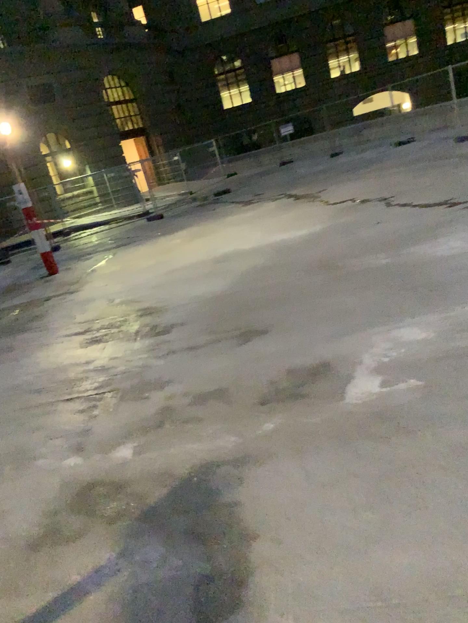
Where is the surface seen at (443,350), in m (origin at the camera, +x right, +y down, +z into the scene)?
(1.33, 0.29, 3.28)

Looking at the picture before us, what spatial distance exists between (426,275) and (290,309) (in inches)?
50.1

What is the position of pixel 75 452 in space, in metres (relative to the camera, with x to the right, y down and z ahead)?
(-0.98, 0.93, 3.25)

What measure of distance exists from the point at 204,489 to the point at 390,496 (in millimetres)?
887

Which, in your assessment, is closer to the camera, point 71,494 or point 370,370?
point 71,494

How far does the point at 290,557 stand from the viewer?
200 centimetres

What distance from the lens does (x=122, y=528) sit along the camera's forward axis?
242 cm

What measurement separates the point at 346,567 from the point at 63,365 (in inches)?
145

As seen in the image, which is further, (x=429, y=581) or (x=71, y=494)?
(x=71, y=494)

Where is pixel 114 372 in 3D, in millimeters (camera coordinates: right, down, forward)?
(-1008, 578, 4430)

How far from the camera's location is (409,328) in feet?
12.3

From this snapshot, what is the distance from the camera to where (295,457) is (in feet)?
8.54

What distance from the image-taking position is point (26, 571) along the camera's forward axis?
7.59 ft

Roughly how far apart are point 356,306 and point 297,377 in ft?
4.10

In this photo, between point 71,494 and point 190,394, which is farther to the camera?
point 190,394

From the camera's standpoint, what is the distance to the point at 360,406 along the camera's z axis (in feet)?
9.54

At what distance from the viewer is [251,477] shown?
2543mm

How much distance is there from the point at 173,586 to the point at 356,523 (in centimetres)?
76

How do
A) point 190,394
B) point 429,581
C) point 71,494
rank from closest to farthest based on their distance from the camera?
point 429,581 → point 71,494 → point 190,394

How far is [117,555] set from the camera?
226 cm

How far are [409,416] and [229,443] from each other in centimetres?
98

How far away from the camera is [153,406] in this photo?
360 cm

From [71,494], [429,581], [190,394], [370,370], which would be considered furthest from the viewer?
[190,394]
